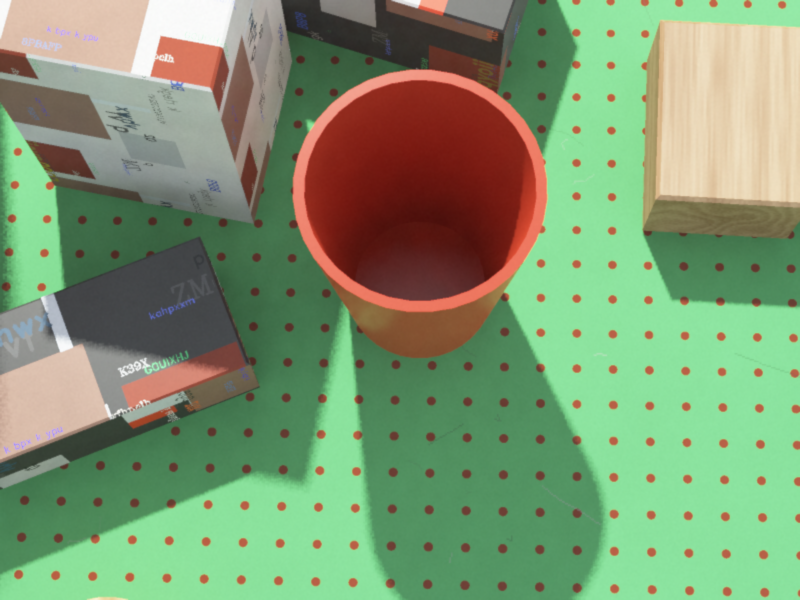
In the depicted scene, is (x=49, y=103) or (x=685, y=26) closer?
(x=49, y=103)

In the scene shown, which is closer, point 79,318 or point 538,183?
point 538,183

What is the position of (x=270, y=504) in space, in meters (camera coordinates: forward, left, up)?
(0.548, 0.042, -0.066)

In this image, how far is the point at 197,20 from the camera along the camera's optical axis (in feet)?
1.51

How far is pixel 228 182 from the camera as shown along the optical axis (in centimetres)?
53.2

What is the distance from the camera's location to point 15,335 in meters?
0.53

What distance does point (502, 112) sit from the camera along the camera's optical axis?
47.1cm

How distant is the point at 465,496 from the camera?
54.8 centimetres

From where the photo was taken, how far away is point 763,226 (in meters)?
0.56

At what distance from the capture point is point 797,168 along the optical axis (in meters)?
0.54

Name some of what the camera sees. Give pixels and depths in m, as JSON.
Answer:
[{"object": "cup", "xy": [420, 205], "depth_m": 0.555}]

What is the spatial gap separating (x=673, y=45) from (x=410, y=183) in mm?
96

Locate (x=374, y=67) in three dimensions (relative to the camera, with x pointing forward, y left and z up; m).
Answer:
(0.586, 0.009, 0.080)

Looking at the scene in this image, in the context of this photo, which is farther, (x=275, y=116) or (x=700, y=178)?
(x=275, y=116)

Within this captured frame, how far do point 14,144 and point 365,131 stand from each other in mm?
149

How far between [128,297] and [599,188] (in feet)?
0.53

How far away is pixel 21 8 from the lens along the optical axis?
0.46m
